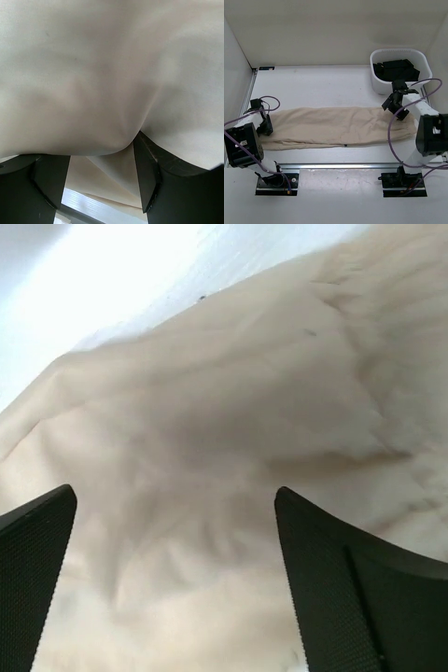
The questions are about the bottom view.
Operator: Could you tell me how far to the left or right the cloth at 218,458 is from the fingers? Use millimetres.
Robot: right by 21 millimetres
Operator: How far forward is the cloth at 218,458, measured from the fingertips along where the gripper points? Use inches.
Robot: approx. 1.7 inches
